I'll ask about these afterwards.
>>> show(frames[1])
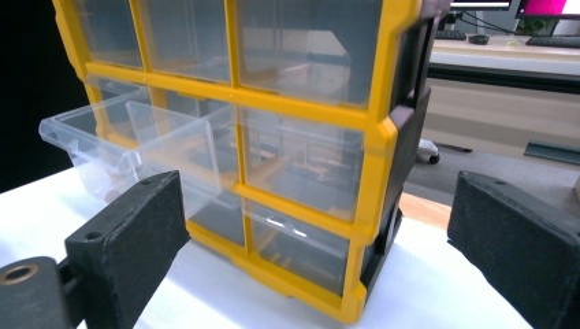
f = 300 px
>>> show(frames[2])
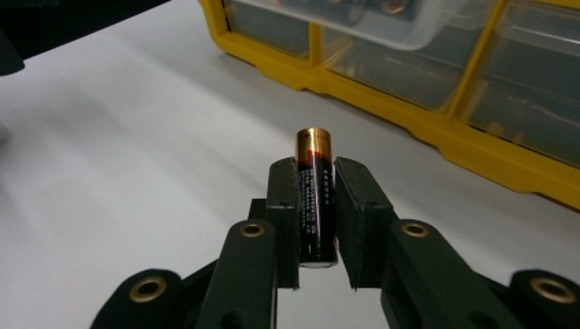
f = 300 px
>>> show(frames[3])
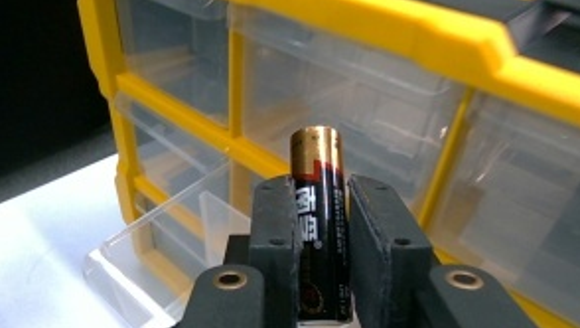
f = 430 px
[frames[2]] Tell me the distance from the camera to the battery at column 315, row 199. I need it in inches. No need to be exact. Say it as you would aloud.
three inches
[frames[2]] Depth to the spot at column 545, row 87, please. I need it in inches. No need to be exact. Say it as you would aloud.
six inches
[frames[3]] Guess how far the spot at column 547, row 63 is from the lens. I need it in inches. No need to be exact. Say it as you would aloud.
six inches
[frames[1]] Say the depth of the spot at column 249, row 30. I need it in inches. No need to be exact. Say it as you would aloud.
nine inches
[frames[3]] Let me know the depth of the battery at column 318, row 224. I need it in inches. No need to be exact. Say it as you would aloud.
four inches
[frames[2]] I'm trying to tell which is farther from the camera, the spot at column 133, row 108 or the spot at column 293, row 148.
the spot at column 133, row 108
